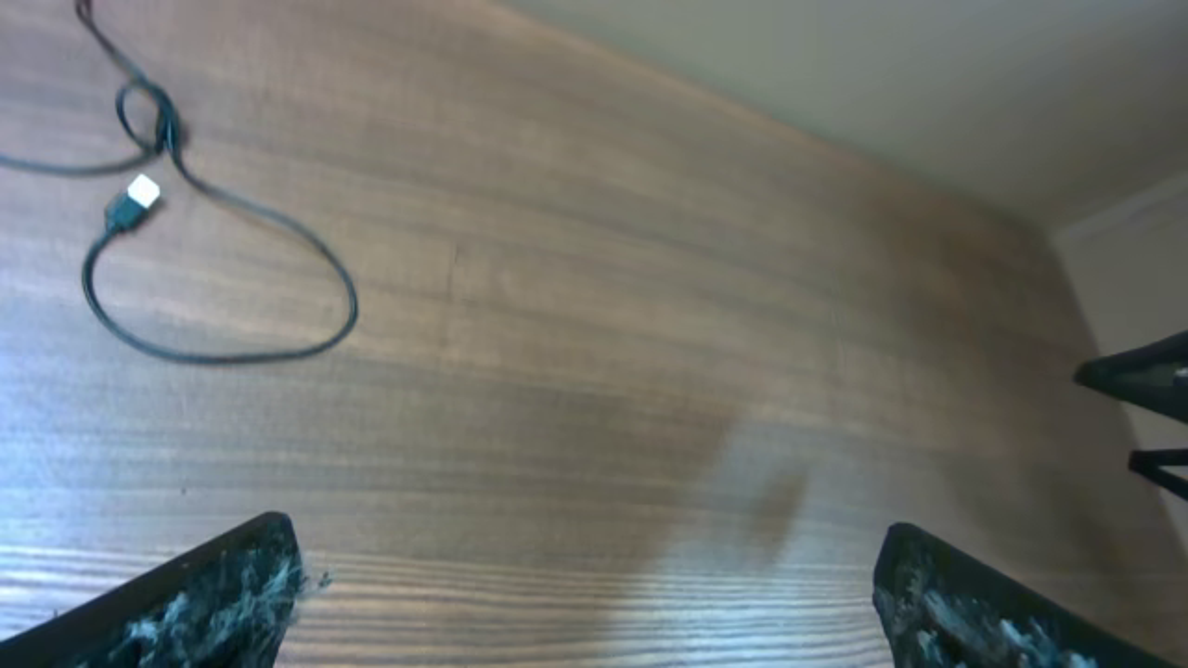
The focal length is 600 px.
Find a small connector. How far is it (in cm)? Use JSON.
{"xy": [130, 206], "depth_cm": 34.5}
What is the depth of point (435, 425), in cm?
38.3
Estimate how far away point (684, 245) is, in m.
0.553
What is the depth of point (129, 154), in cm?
36.3
